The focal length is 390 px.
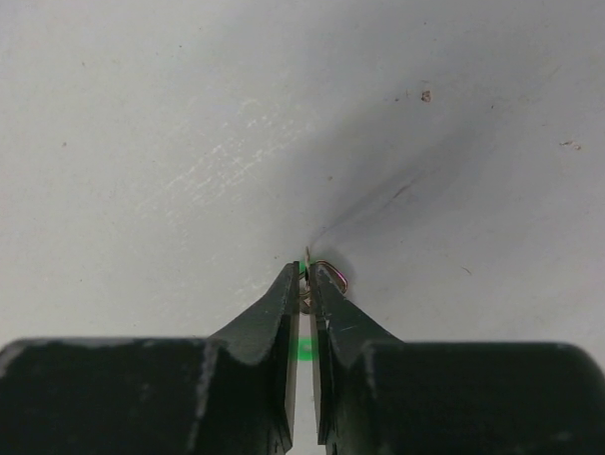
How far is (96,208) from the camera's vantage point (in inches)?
6.55

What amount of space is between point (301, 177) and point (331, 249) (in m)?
0.033

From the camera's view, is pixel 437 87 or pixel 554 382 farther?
pixel 437 87

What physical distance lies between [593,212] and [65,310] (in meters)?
0.235

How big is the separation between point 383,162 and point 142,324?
132 mm

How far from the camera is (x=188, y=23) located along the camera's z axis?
5.56 inches

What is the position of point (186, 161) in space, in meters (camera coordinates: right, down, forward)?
(-0.047, -0.026, 0.157)

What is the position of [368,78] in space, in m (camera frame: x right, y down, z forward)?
(0.024, -0.055, 0.143)

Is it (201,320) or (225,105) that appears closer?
(225,105)

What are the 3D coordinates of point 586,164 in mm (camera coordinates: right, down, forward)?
(110, -24, 148)

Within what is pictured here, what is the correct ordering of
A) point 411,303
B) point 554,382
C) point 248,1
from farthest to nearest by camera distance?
point 411,303 > point 248,1 > point 554,382

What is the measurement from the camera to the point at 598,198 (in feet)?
0.497

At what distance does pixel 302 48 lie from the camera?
14.2cm

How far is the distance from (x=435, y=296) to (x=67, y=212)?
0.537 ft

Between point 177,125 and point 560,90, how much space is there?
144 millimetres

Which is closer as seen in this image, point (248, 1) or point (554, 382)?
point (554, 382)

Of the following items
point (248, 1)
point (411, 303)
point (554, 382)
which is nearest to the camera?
point (554, 382)

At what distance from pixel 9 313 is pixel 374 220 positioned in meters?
0.179

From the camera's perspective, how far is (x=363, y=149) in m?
0.152

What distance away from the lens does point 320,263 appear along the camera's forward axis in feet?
0.534

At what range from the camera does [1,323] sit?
0.190m

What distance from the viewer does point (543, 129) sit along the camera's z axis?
0.145 meters

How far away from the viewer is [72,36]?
14.5 centimetres
